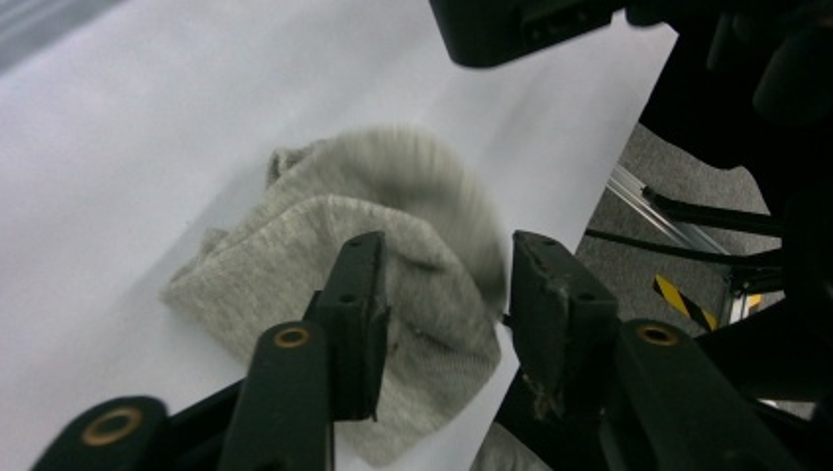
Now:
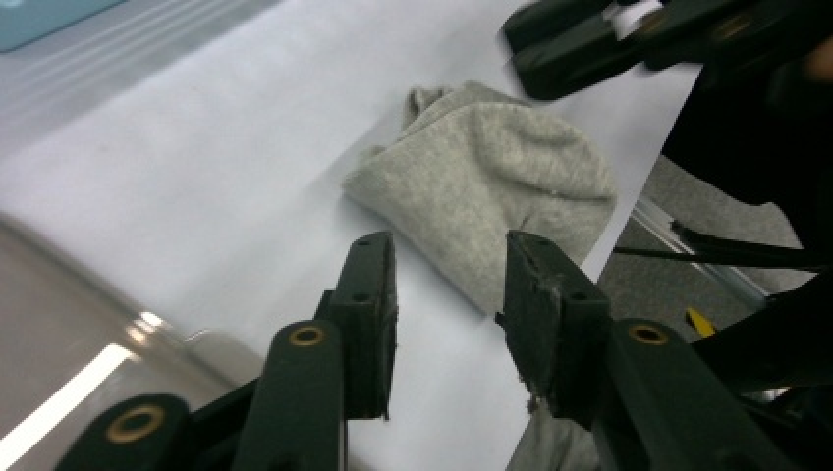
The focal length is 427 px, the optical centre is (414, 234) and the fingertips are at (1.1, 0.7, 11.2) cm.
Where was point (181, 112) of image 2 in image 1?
out of view
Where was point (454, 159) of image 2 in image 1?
[297, 273]
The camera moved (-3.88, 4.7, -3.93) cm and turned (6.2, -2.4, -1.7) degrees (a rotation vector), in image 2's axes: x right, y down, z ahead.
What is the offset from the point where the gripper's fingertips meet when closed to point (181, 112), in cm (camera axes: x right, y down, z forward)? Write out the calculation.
Same point in image 1: out of view, so can't triangulate
Depth ≈ 16.2 cm
Right of the camera = (x - centre x) · depth / focal length = (181 - 414) · 16.2 / 427 = -8.8 cm
Down from the camera = (y - centre y) · depth / focal length = (112 - 234) · 16.2 / 427 = -4.6 cm
From the fingertips = (right, down, depth) - fingertips = (-8.8, -4.6, 16.2) - (1.1, 0.7, 11.2) = (-9.9, -5.3, 5.0) cm
If I closed now, would that point be between the fingertips? no
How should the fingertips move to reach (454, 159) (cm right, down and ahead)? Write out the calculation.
Same point in image 1: (297, 273)
Lens distortion: small
Without the rotation = (297, 273) rotated by (-6.2, 2.4, 1.7) degrees = (313, 316)
Parallax in y = 316 - 159 = 157 px
Pixels from centre = 316 - 234 = 82 px
Depth = (focal length · move down - pixels from centre · move ahead) / parallax = (427 · 4.7 - 82 · (-3.93)) / 157 = (2006.9 - (-322.26)) / 157 = 2329.16 / 157 = 14.8 cm
Right of the camera = (x - centre x) · depth / focal length = (454 - 414) · 14.8 / 427 = 1.4 cm
Down from the camera = (y - centre y) · depth / focal length = (159 - 234) · 14.8 / 427 = -2.6 cm
From the fingertips = (right, down, depth) - fingertips = (1.4, -2.6, 14.8) - (1.1, 0.7, 11.2) = (0.3, -3.3, 3.6) cm
If I closed now, would that point be between the fingertips? no
